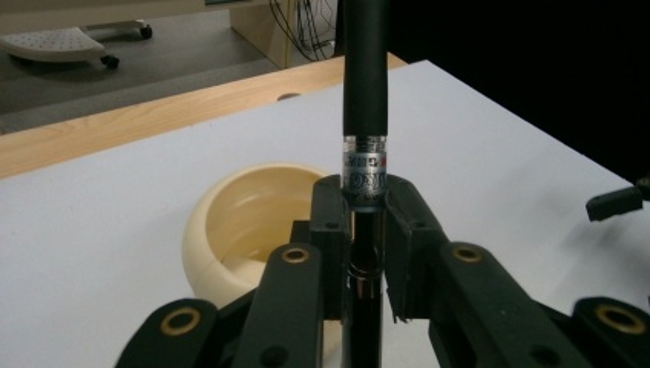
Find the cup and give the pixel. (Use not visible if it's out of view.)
(229, 229)
